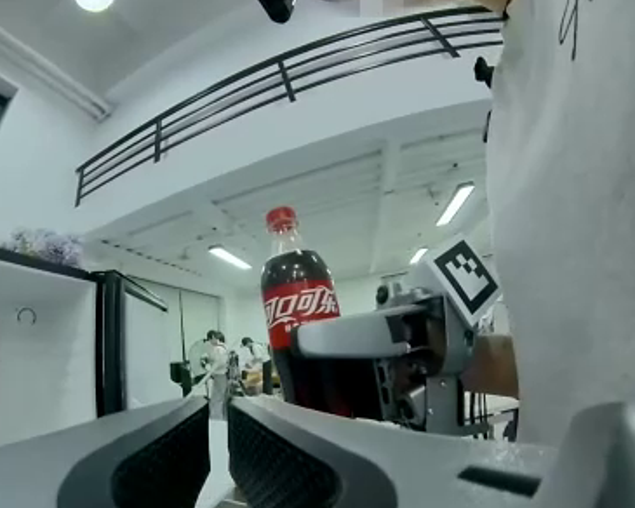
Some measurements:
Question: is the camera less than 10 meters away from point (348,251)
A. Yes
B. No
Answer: A

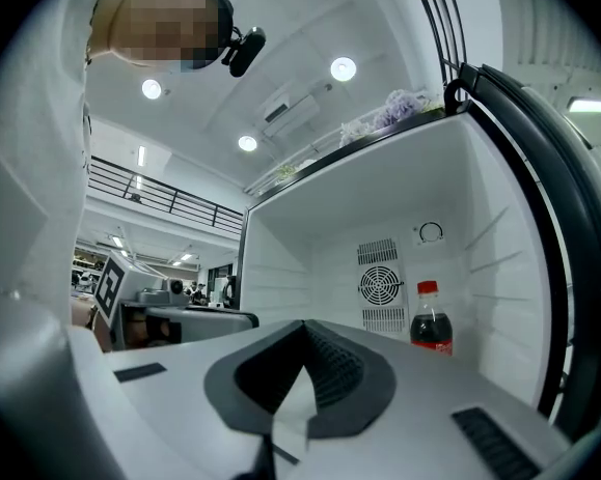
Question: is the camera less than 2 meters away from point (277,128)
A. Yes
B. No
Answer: B

